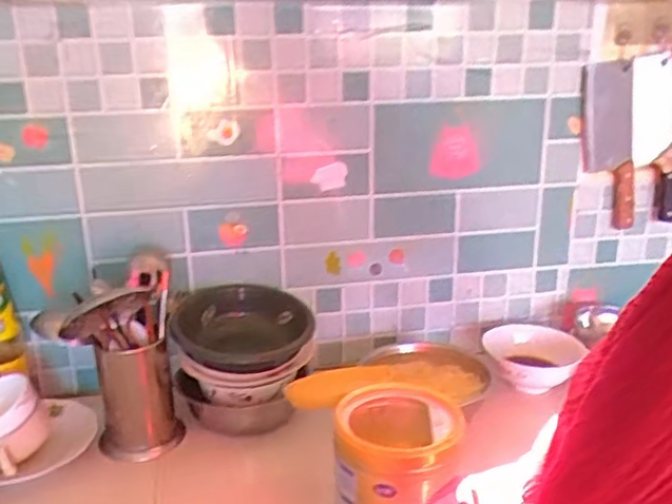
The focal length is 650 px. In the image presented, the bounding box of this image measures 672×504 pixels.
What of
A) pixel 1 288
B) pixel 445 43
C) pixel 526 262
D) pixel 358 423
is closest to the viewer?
pixel 358 423

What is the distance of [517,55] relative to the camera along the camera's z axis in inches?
35.98

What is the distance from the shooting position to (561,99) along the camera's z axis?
960 mm

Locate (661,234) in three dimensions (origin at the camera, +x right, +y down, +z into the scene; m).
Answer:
(0.542, -0.029, 1.091)

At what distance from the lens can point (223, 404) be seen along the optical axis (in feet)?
2.92

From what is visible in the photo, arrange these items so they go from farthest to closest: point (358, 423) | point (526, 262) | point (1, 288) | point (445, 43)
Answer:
point (526, 262)
point (1, 288)
point (445, 43)
point (358, 423)

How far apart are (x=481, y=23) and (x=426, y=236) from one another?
31.9 cm

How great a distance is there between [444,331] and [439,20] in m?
0.48

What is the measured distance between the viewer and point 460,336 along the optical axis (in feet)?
3.54

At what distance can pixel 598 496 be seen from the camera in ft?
0.80

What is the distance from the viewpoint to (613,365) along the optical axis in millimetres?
250

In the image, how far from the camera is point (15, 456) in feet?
2.72

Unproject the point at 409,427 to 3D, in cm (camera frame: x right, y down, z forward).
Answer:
(8.3, 19.9, 73.6)

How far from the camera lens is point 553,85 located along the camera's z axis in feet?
3.13

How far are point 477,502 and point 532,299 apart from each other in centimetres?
77.7

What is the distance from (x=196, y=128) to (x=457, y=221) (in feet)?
1.35

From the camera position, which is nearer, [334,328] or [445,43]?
[445,43]

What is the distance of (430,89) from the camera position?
0.89 metres

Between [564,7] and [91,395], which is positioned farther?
[91,395]

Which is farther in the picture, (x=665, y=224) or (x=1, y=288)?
(x=665, y=224)

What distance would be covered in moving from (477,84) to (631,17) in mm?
254

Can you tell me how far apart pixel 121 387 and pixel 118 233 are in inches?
9.58

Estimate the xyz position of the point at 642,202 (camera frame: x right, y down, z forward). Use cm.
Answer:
(49.3, -7.9, 105.5)
